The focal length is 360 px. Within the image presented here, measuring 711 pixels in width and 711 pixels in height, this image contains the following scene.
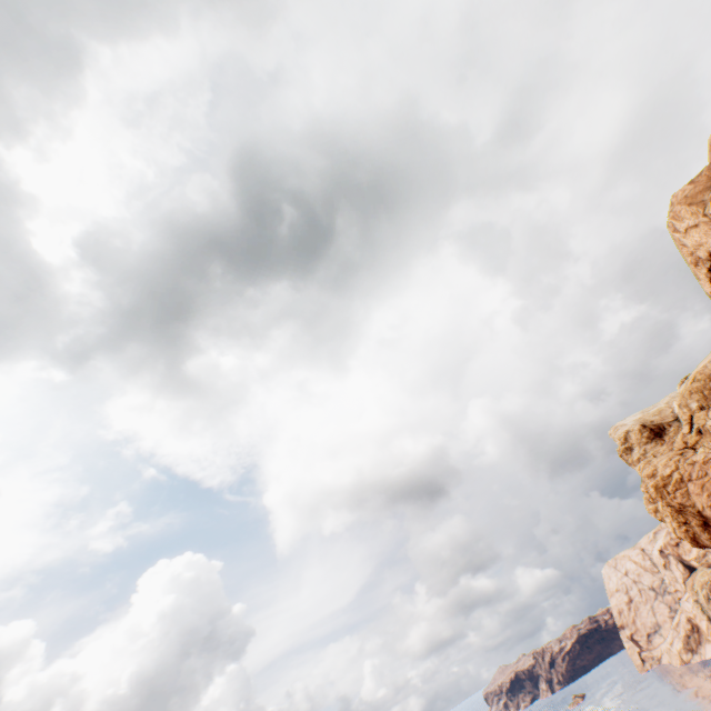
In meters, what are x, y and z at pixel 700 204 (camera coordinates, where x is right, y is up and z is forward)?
(16.13, 7.04, 16.62)

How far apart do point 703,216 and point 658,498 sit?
189 ft

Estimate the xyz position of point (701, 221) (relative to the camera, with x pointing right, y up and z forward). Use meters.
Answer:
(15.80, 6.11, 16.23)

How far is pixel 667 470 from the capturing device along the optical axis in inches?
2146

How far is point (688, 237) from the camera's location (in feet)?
56.9

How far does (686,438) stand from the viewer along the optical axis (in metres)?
56.8

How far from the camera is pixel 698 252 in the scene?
56.9 ft

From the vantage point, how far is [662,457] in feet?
194

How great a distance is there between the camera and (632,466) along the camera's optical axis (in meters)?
67.4

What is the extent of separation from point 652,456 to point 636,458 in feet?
14.1

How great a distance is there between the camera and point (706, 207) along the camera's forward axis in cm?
1587

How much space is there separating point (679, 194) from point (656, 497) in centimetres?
5605

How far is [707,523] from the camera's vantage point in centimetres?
5088

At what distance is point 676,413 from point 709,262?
6318 centimetres

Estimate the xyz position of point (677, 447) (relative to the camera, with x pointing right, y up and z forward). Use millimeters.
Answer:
(51369, -14639, 56781)

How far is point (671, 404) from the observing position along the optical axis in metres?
66.4
